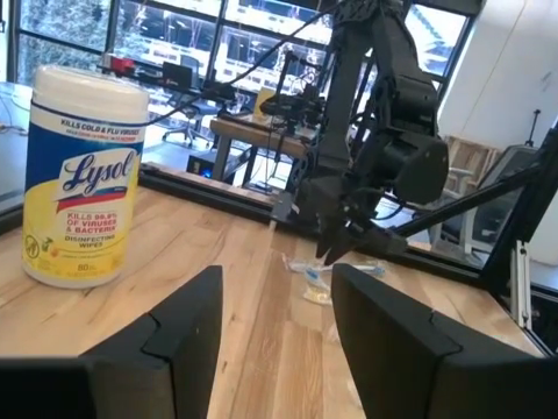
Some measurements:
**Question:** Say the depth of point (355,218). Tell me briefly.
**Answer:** Its depth is about 50.9cm.

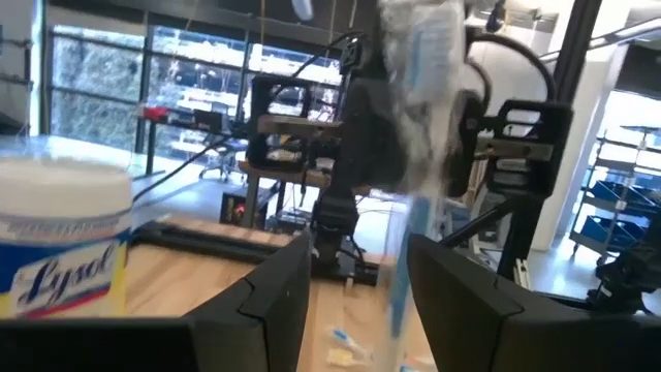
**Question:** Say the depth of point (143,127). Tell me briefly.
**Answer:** Its depth is about 448.4cm.

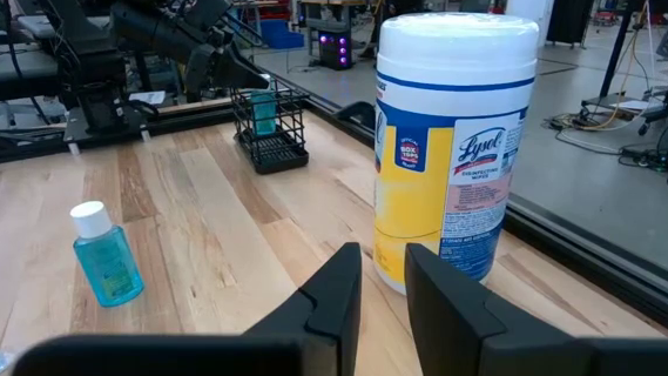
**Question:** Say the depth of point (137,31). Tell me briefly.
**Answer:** Its depth is about 48.9cm.

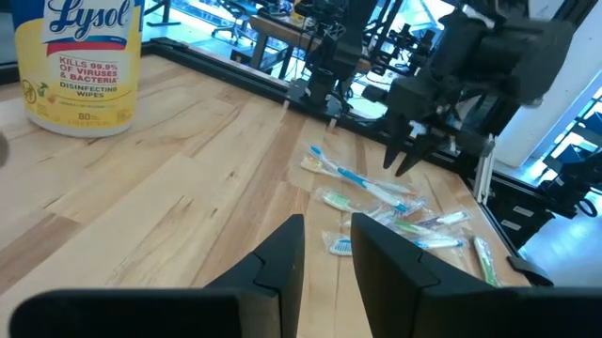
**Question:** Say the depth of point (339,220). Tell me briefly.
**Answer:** Its depth is about 37.5cm.

